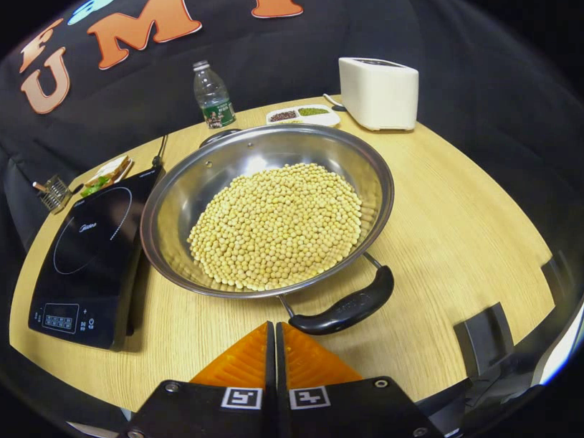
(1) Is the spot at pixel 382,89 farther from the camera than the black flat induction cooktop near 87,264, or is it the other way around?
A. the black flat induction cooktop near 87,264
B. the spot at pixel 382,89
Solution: B
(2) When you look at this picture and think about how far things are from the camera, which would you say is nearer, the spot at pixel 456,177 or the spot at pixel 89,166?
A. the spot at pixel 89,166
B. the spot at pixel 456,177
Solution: B
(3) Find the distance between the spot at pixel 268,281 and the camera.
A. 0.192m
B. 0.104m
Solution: A
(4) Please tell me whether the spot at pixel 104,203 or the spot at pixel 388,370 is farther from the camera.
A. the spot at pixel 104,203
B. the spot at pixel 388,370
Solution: A
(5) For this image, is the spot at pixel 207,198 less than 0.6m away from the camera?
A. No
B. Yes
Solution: B
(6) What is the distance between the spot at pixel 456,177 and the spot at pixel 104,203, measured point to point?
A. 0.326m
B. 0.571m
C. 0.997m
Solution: B
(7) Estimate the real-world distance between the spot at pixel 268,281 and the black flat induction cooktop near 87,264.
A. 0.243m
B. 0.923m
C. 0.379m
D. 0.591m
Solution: A
